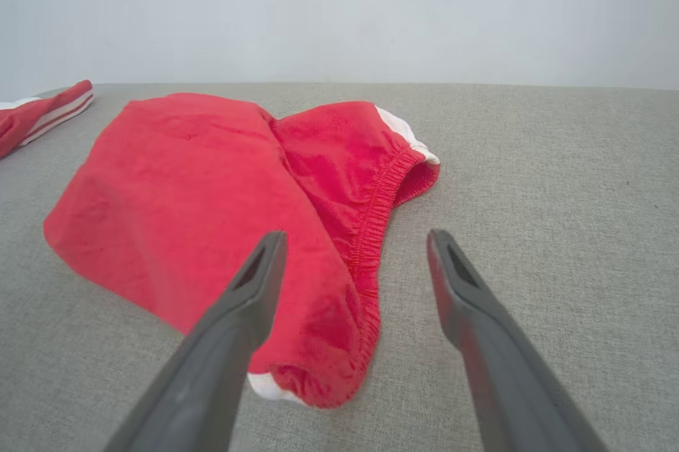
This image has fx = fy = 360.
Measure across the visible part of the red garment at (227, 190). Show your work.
Actual size ≈ 19.4 cm
Endpoints: (116, 119), (377, 286)
Size in pixels = √((377 − 116)² + (286 − 119)²) = 310 px
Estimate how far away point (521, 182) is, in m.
0.26
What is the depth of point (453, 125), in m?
0.32
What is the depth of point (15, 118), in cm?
36.0
